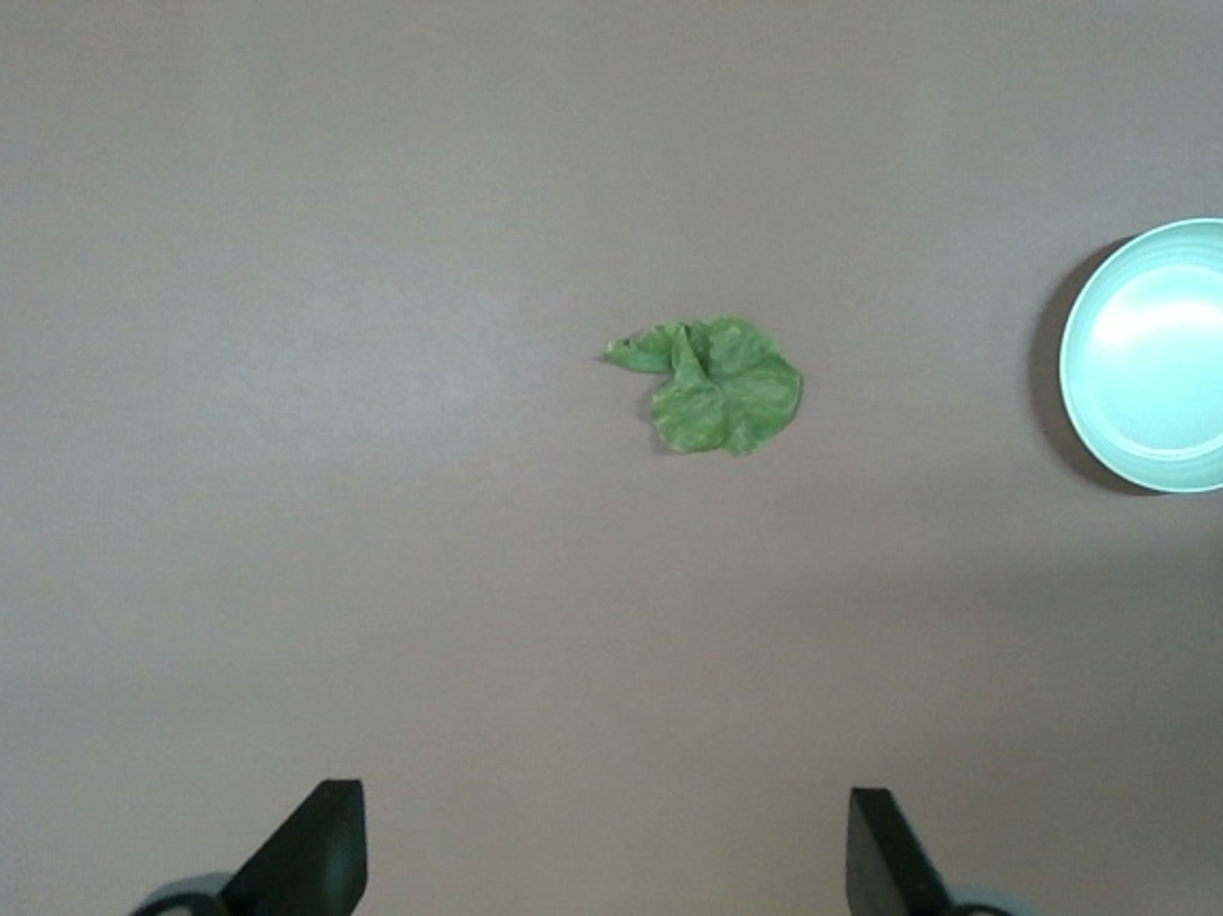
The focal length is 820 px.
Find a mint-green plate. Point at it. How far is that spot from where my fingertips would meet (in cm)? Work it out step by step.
Where the fingertips would meet: pixel (607, 828), depth ~ 16.4 cm
Mint-green plate: pixel (1196, 340), depth ~ 61.6 cm
Ahead = object depth - fingertip depth = 61.6 - 16.4 = 45.2 cm
Right of the fingertips ~ 41.7 cm
Down from the fingertips ~ -19.7 cm
Total distance = sqrt(ahead**2 + right**2 + down**2) = sqrt(45.2**2 + 41.7**2 + (-19.7)**2) = 64.6 cm
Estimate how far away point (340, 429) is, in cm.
64.0
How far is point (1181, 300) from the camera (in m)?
0.61
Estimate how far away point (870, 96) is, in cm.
60.1
